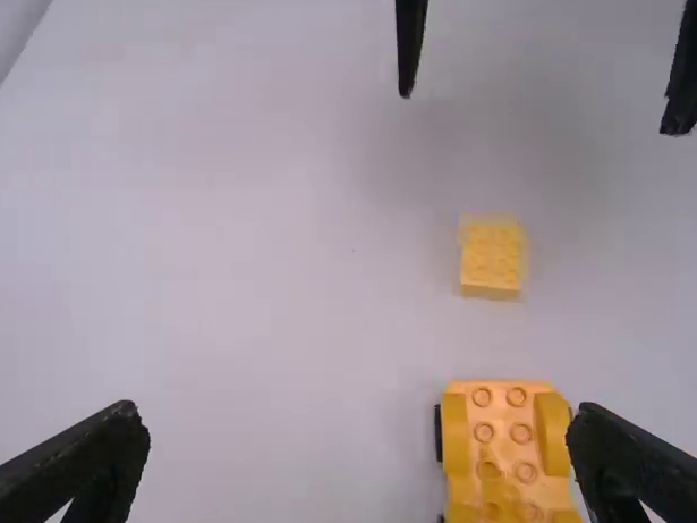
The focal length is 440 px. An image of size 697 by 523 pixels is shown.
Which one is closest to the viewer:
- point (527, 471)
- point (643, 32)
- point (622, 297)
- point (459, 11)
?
point (527, 471)

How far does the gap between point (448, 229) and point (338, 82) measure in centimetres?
14.5

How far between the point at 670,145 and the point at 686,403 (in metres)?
0.152

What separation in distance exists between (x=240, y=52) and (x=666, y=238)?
1.071ft

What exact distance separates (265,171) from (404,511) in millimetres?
221

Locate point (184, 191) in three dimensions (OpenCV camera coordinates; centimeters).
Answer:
(-11.5, -4.9, 31.0)

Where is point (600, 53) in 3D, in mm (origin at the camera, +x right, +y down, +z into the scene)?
(171, -141, 298)

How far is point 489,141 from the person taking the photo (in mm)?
285

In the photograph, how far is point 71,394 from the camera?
0.863ft

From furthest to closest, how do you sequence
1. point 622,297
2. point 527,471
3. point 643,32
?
1. point 643,32
2. point 622,297
3. point 527,471

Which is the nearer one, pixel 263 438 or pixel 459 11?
pixel 263 438

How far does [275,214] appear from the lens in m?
0.290

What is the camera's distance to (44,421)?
25.9cm

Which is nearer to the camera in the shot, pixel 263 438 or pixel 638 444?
pixel 638 444

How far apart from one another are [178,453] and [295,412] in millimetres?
68

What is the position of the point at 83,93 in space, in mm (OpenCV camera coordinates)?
(-221, -140, 369)

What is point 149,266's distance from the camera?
0.952ft

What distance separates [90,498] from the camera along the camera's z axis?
0.081 metres

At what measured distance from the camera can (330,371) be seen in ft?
0.798

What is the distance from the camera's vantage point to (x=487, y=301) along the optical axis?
24.5cm

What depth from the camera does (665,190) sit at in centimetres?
25.3

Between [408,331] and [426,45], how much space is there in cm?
21.6

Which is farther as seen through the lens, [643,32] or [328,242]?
[643,32]
